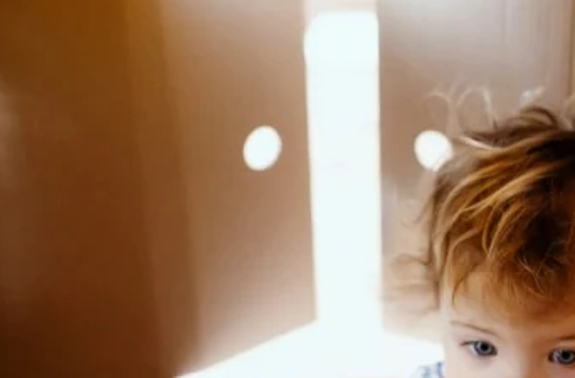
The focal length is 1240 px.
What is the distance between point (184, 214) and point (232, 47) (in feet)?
0.47

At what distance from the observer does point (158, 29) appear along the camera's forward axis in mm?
979

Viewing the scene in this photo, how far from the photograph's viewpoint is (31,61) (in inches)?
38.4

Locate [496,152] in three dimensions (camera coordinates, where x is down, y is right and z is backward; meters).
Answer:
(-0.02, 0.14, -0.82)

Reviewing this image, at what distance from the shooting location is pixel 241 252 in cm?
104

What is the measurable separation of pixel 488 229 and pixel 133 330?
0.40 metres

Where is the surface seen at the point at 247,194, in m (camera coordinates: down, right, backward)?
(0.00, -0.03, -1.03)

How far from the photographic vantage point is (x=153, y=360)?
1.07 metres

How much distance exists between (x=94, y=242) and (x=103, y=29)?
18cm

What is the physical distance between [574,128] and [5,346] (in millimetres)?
522

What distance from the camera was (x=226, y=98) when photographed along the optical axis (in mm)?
1001

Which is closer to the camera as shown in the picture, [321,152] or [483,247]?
[483,247]

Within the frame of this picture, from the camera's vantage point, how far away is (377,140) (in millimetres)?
1025

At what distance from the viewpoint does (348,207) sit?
1.06 m

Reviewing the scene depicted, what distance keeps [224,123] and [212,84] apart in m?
0.03

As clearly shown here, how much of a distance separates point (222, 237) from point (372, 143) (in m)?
0.15

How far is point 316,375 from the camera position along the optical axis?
1066mm

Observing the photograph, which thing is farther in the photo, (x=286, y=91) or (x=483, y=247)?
(x=286, y=91)

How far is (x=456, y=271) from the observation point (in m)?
0.79

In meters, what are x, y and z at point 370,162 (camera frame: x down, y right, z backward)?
(-0.02, 0.07, -1.04)

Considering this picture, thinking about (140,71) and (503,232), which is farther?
(140,71)
